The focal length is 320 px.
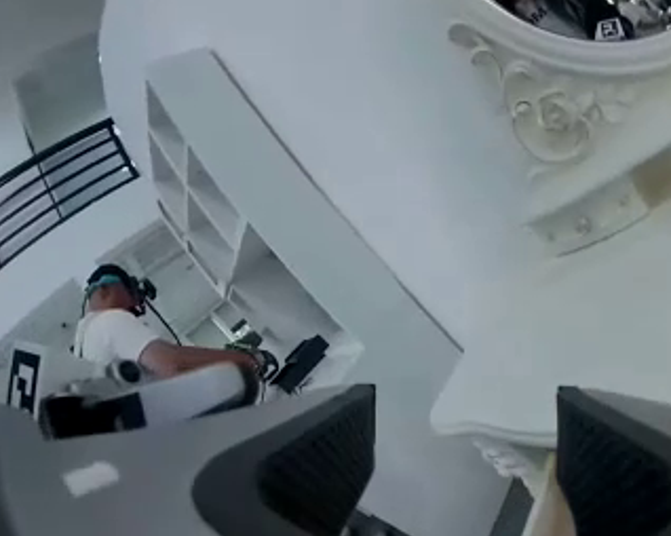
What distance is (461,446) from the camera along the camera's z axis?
94.2cm

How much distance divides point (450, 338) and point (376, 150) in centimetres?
67.1

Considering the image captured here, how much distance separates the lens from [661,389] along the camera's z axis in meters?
0.15

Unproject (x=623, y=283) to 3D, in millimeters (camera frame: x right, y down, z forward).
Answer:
(309, 27, 254)

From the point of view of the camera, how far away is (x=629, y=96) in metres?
0.28

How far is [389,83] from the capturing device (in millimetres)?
618

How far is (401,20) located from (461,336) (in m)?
0.92

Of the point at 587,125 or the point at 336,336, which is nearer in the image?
the point at 587,125

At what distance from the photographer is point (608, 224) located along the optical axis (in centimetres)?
31.7

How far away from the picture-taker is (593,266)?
1.058 feet

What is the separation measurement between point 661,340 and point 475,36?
50.3 centimetres

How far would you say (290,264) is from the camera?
3.110 ft

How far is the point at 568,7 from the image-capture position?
0.28 m

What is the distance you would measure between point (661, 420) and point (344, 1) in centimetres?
80.5

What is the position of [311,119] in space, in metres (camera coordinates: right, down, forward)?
(-0.087, -0.412, 0.880)

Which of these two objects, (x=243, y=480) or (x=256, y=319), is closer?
(x=243, y=480)

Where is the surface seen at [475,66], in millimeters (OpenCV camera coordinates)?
(214, -345, 439)

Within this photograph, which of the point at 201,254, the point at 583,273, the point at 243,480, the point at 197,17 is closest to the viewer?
the point at 243,480

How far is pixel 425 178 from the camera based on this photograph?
0.71 metres

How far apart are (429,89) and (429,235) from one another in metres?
0.38

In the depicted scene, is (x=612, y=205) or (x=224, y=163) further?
(x=224, y=163)

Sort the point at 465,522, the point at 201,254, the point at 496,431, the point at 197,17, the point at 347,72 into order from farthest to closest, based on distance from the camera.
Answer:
the point at 201,254 > the point at 197,17 > the point at 465,522 > the point at 347,72 > the point at 496,431

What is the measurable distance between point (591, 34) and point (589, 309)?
1.312 feet
